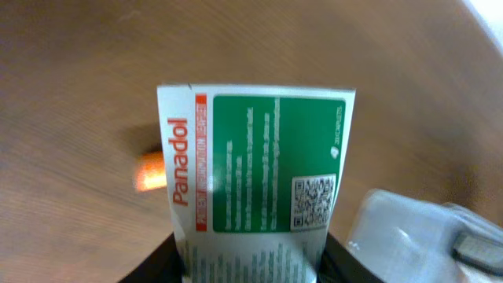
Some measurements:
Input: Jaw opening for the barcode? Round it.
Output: 1 centimetre
